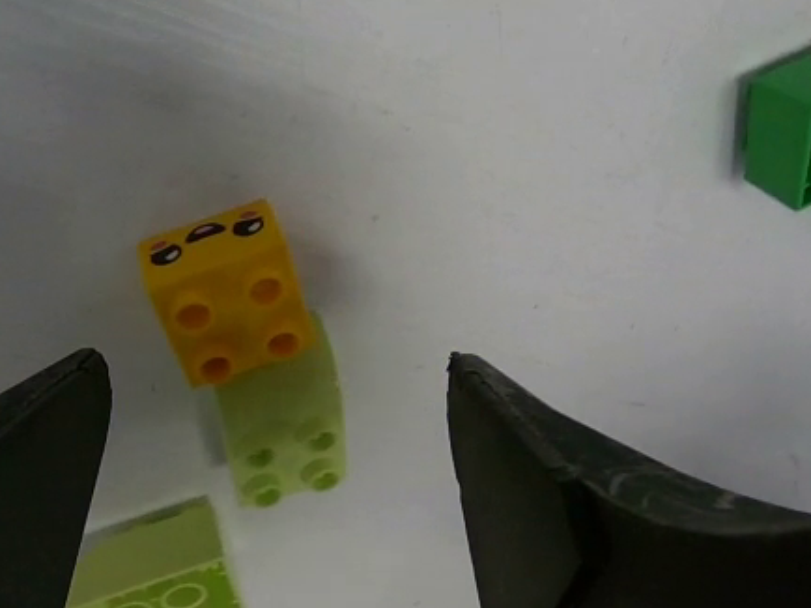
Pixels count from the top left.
Input: If an object sitting exactly at the photo's centre swapped places with the lime green lego near <156, 582>, which way would that object move, right or left?
Output: Left.
Input: In a NumPy image array indexed as img[row, col] with row 0 at the top, is the row index of the orange-yellow face brick near <223, 283> larger than that of the lime green lego near <156, 582>?
Output: No.
